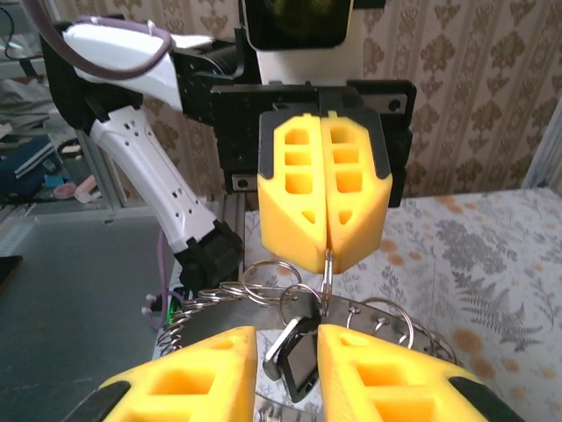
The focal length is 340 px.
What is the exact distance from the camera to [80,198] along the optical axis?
2.667 ft

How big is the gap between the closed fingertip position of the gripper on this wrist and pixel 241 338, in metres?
0.017

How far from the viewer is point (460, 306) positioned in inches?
21.15

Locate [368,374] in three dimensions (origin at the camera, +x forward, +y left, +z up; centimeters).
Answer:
(7.3, -1.8, -3.5)

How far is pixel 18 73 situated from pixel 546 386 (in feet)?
3.371

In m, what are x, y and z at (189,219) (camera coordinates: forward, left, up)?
(0.455, 0.125, -0.011)

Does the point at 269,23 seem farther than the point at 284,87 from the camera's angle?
No

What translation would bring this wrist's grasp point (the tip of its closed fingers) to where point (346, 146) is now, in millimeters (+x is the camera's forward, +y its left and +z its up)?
(44, -24, 61)

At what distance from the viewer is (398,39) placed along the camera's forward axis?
0.643 m

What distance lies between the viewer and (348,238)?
0.116 m

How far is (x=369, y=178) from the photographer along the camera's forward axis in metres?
0.128

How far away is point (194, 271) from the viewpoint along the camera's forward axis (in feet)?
1.483

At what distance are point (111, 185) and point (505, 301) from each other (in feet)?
2.596

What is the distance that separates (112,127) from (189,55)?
206mm

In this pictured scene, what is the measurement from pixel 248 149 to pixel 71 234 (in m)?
0.693

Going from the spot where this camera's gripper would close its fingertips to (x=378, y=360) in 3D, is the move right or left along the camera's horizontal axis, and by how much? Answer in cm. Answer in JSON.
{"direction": "right", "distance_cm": 1.9}

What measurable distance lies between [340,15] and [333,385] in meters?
0.136

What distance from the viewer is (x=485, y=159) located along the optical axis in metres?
0.820

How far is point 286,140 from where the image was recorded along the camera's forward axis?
0.143 m

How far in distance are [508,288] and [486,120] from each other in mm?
393

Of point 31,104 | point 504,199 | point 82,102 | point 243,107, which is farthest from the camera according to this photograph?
point 31,104

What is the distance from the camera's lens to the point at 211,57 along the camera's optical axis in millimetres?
267

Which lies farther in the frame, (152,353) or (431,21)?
(431,21)

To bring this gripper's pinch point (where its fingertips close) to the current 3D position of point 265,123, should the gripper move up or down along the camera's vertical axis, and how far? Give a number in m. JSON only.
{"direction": "up", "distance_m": 0.073}

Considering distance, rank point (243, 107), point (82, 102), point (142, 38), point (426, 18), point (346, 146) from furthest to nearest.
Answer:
1. point (426, 18)
2. point (82, 102)
3. point (142, 38)
4. point (243, 107)
5. point (346, 146)

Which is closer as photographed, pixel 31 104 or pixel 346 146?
pixel 346 146

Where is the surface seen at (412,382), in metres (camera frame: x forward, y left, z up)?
(0.067, -0.025, -0.034)
